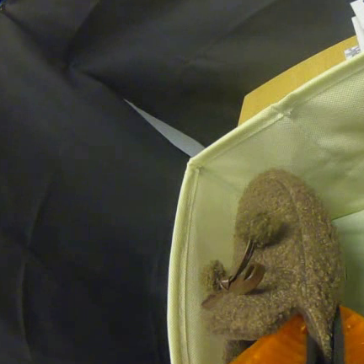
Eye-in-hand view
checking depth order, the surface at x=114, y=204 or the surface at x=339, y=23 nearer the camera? surface at x=339, y=23
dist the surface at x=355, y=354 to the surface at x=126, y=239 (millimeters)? 715
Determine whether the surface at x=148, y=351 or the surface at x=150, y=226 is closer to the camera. surface at x=148, y=351
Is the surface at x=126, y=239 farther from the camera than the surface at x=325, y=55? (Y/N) Y
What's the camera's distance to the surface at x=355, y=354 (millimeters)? 67
